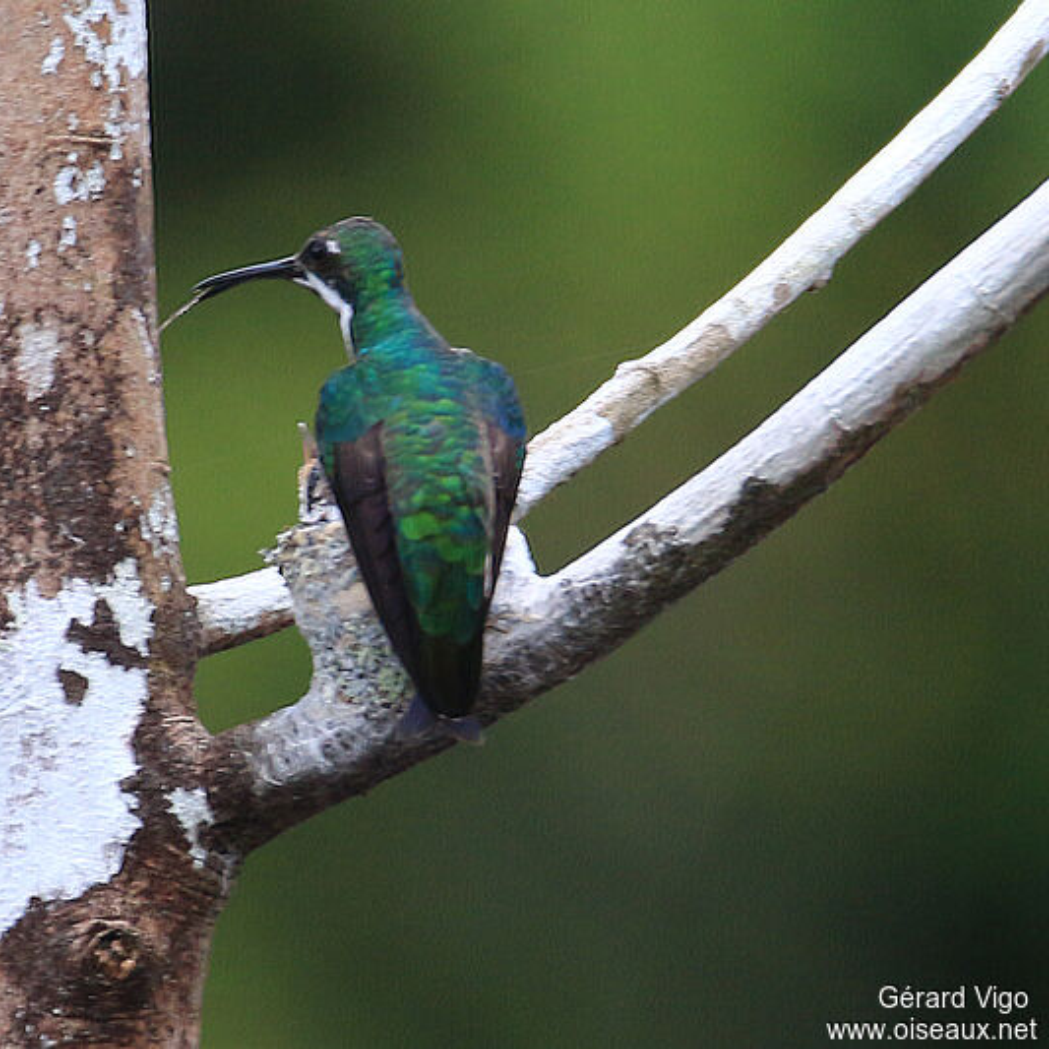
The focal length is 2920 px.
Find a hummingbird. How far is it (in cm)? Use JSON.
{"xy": [410, 463], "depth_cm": 47.2}
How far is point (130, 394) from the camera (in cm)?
47.3
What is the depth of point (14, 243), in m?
0.47
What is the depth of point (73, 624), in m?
0.46
